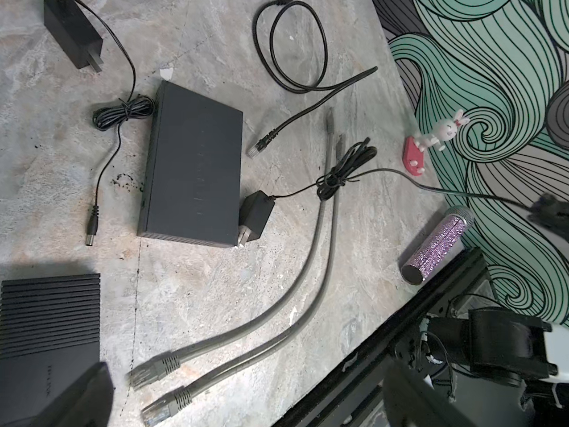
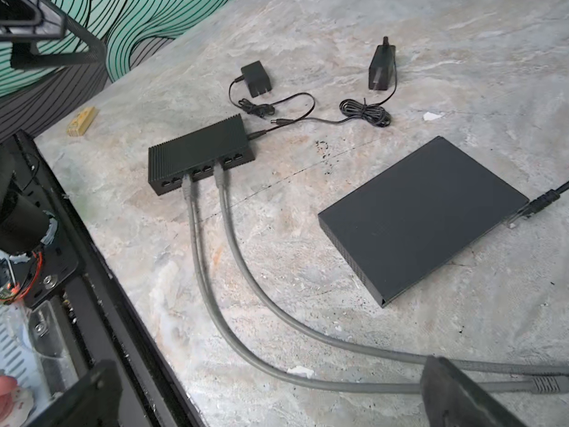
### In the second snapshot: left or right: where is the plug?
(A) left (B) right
B

